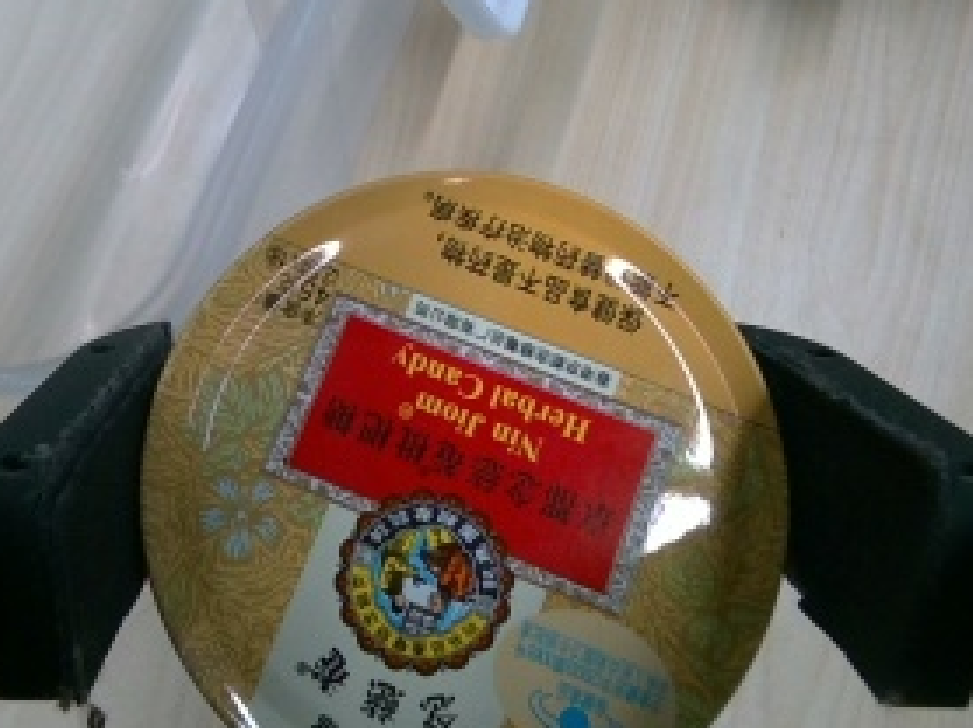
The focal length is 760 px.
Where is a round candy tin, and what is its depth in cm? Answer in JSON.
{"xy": [467, 505], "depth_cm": 7.8}
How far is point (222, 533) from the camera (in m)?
0.08
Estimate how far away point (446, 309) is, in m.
0.08
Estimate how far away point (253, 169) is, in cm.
24.6
